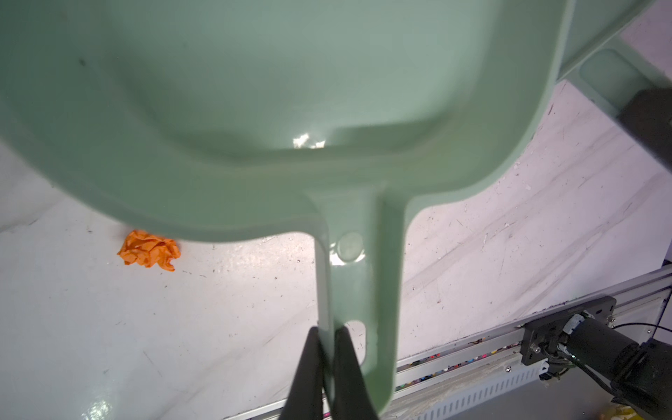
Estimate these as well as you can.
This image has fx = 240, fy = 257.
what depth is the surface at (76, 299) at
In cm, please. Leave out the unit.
16.8
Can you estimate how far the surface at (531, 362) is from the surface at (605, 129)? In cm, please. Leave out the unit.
32.5
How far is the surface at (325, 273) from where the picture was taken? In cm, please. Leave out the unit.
7.0
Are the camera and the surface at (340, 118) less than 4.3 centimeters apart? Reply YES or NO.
NO
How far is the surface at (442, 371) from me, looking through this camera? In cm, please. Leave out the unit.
32.4
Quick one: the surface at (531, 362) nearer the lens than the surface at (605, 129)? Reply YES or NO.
NO
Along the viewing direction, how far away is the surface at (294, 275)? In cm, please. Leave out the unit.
21.4
